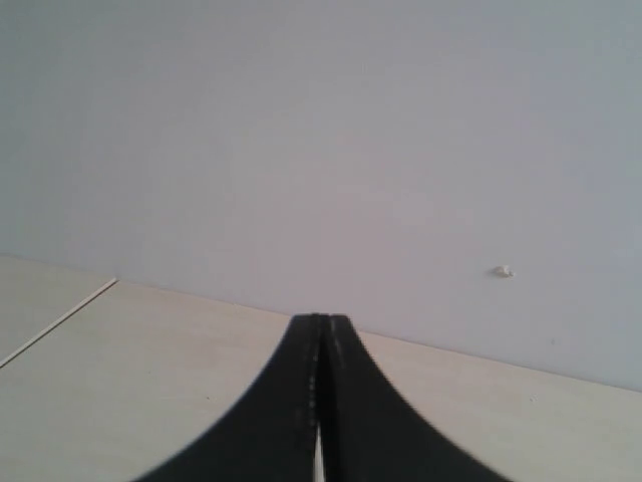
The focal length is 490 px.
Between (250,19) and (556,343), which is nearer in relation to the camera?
(250,19)

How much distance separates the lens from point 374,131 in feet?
1.80

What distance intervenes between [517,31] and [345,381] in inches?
19.16

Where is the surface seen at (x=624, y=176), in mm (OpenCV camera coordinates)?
(314, -44, 514)

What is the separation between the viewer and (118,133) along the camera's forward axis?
2.013 ft

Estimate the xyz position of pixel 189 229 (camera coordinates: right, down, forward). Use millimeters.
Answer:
(-170, 14, 646)

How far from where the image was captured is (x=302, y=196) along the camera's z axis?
0.59m

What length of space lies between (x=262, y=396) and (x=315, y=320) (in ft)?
0.11

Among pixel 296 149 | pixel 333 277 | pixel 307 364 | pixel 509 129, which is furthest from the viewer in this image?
pixel 333 277

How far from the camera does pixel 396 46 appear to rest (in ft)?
1.67

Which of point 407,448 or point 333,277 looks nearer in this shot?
point 407,448

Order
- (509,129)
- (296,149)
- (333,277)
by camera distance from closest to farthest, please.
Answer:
(509,129) < (296,149) < (333,277)

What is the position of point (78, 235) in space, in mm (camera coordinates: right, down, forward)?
(-331, 23, 686)

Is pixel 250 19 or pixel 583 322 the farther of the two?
pixel 583 322

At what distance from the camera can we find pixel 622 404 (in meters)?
0.57

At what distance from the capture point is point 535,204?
54.3 centimetres

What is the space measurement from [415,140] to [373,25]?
127mm

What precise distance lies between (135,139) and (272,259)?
0.739ft

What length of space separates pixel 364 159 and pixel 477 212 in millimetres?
141

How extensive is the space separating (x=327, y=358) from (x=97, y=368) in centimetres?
50.4

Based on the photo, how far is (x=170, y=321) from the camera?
2.034 feet

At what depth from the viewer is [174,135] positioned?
23.60 inches

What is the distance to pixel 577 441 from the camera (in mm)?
501
